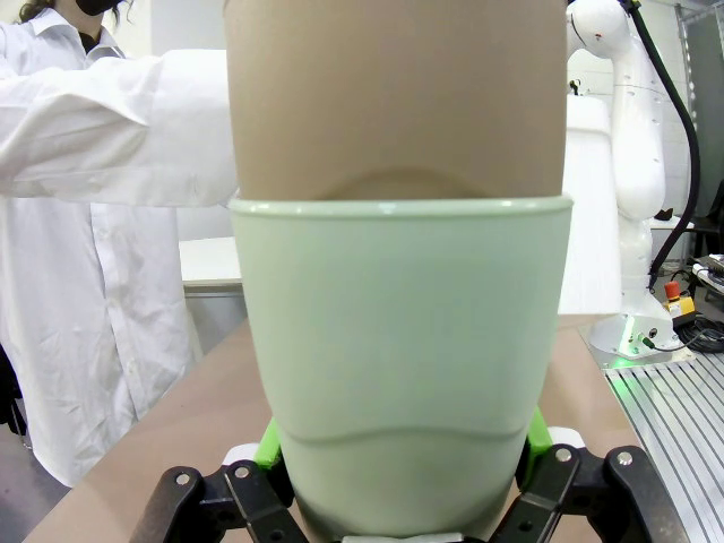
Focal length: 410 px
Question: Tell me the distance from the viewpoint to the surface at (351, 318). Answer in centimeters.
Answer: I'd estimate 7.1 cm.

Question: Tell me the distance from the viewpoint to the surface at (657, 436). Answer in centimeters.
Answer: I'd estimate 49.4 cm.

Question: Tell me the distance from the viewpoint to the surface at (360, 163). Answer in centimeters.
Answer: I'd estimate 6.5 cm.

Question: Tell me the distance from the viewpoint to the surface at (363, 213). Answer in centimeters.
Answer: I'd estimate 6.4 cm.

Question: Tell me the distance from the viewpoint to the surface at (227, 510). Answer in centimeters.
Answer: I'd estimate 8.6 cm.

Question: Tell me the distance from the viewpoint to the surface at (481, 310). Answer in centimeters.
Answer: I'd estimate 6.9 cm.

